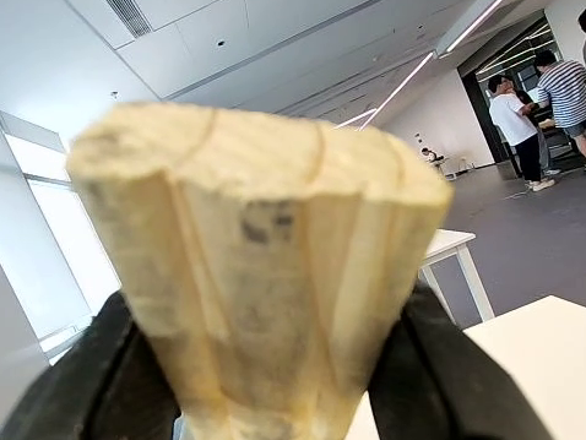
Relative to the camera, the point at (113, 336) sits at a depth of 6.0 centimetres.
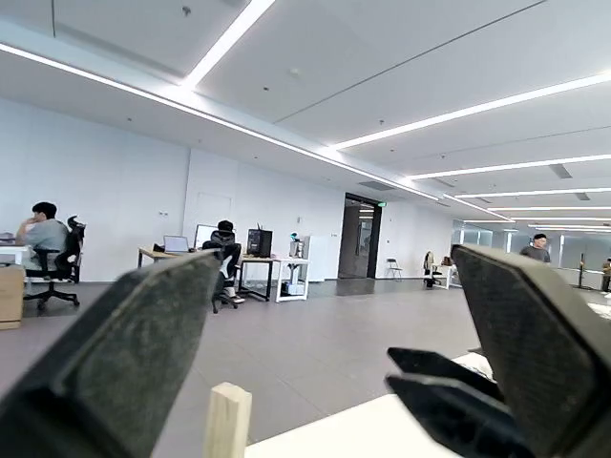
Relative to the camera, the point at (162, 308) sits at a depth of 6.5 centimetres.
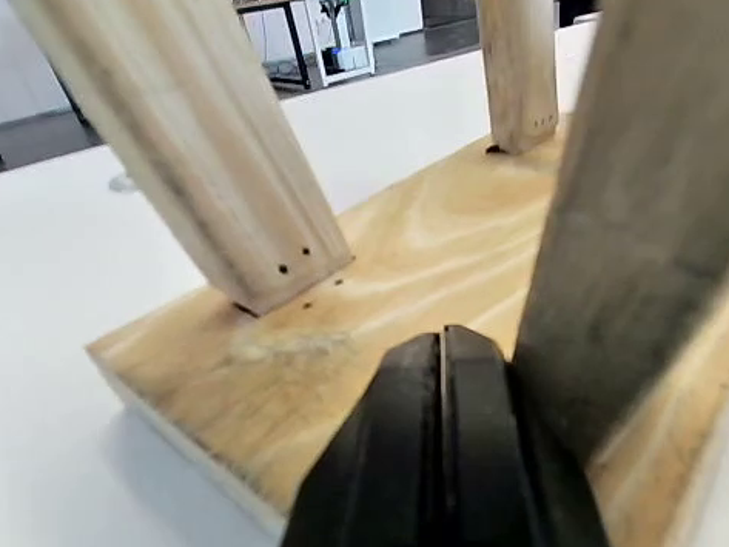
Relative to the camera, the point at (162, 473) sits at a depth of 14.0 centimetres.
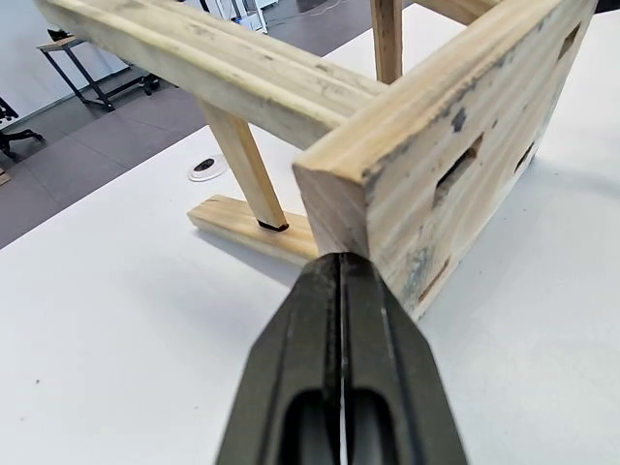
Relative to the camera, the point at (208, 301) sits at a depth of 24.5 centimetres.
